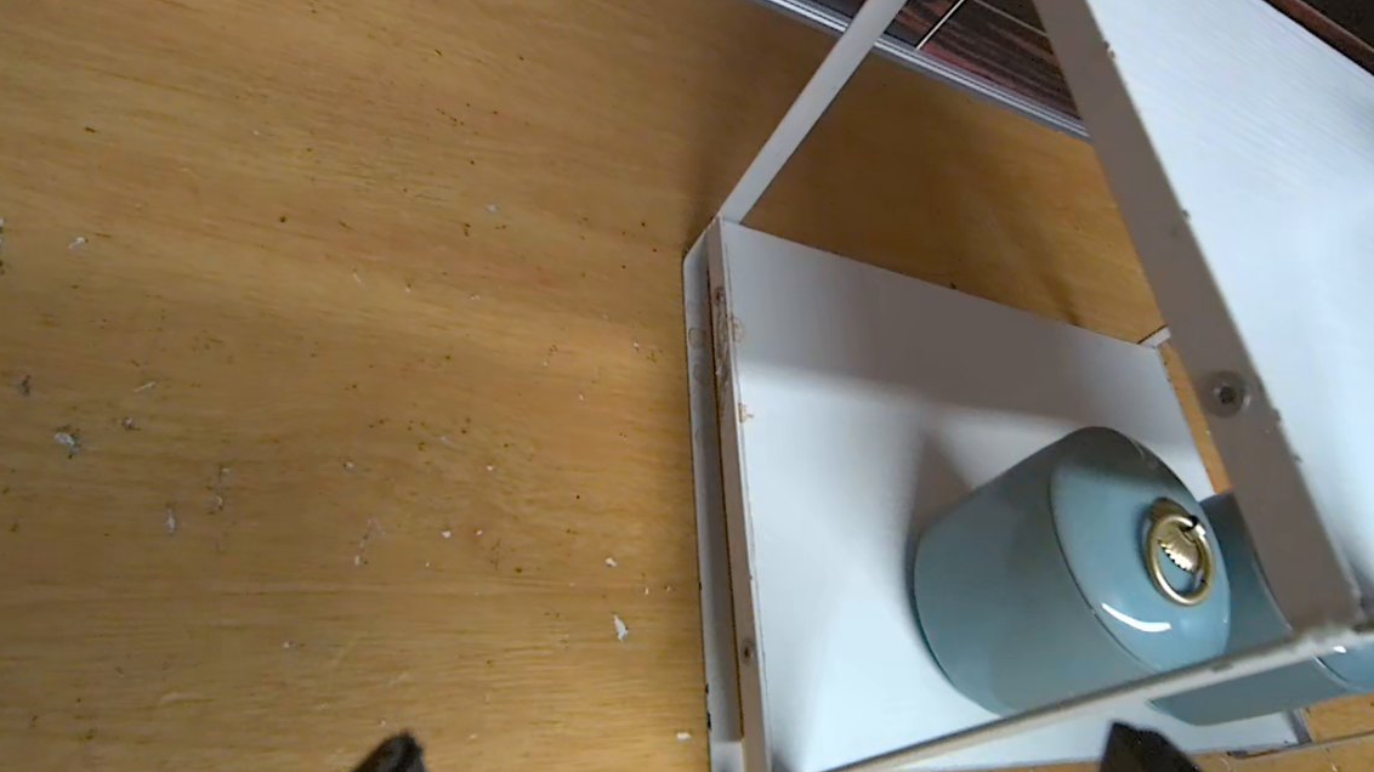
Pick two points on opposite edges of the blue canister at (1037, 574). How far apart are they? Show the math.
Real size: about 9.6 cm
Endpoints: (917, 608), (1209, 526)
Size in pixels = sqrt((1209 - 917)^2 + (608 - 526)^2) = 303 px
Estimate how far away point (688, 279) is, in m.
0.360
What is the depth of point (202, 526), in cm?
22.7
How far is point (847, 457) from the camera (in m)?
0.311
